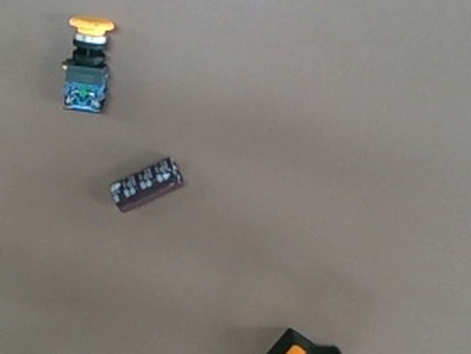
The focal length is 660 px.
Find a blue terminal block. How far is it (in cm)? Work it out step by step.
Position in the image: (83, 70)
Opposite edges: (82, 110), (91, 17)
Apparent size = √((91 - 82)² + (110 - 17)²) = 93 px
Physical size ≈ 8.1 cm
Depth = focal length · physical size / apparent size = 660 · 8.1 / 93 = 57.5 cm
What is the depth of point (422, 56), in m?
0.58
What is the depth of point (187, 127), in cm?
60.2
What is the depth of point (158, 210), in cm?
62.1
